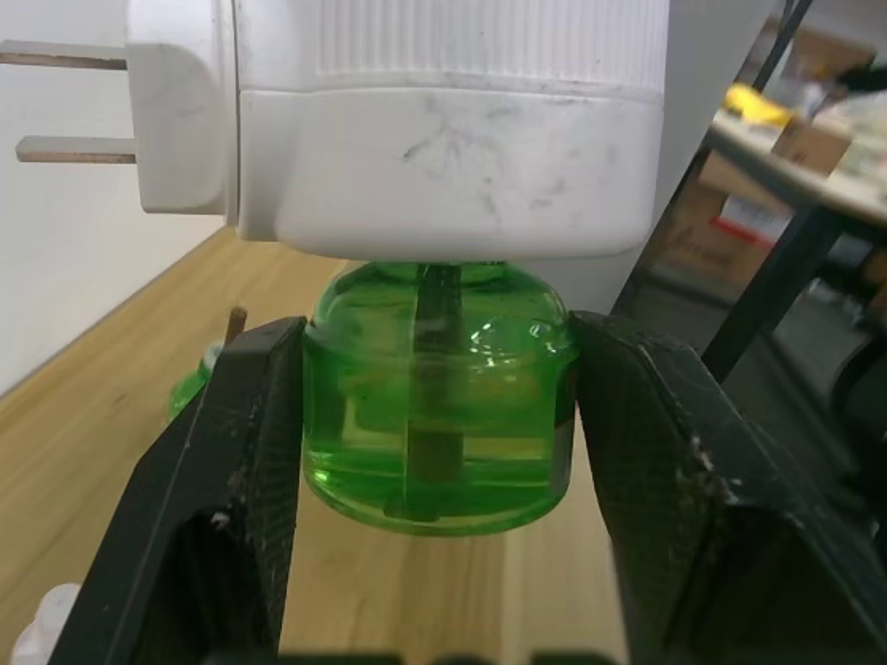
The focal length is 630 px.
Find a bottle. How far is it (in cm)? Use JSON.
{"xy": [440, 365], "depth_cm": 8.3}
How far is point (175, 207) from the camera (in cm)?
7.4
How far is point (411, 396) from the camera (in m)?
0.09
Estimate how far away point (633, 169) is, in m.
0.07
